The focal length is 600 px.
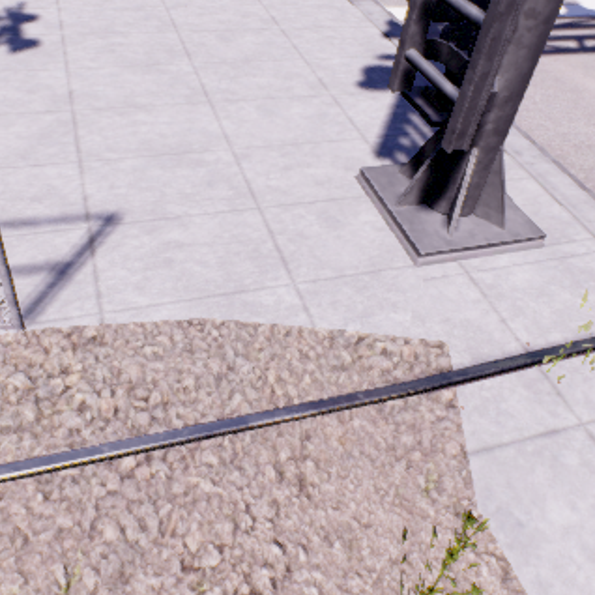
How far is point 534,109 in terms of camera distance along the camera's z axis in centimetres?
683

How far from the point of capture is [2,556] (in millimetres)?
2540

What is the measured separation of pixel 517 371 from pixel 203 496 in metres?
2.03

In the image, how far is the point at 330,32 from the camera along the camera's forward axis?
702cm

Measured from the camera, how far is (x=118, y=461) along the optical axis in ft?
9.49

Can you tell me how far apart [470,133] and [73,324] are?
2.68 meters

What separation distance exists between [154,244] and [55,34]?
3578mm

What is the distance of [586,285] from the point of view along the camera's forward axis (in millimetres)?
4389

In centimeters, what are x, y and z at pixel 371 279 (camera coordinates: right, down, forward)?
(49, -14, 413)

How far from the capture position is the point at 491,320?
401 cm

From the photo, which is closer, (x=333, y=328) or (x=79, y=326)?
(x=79, y=326)

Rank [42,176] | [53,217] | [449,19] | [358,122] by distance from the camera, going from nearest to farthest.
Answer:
[53,217] → [42,176] → [449,19] → [358,122]

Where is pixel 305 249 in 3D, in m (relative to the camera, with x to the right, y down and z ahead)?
(0.05, -0.36, 4.25)

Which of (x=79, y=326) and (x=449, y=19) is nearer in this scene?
(x=79, y=326)

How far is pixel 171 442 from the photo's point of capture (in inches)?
117

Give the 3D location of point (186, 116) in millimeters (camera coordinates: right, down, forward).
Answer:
(-1021, -1658, 5275)

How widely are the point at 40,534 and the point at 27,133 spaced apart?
11.2ft

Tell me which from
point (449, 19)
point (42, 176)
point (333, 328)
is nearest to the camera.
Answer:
point (333, 328)

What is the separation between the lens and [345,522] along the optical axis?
291 cm

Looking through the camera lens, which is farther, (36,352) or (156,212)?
(156,212)

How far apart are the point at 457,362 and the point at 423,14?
2.27 meters

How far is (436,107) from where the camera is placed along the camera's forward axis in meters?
5.82

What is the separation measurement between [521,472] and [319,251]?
1.87 m
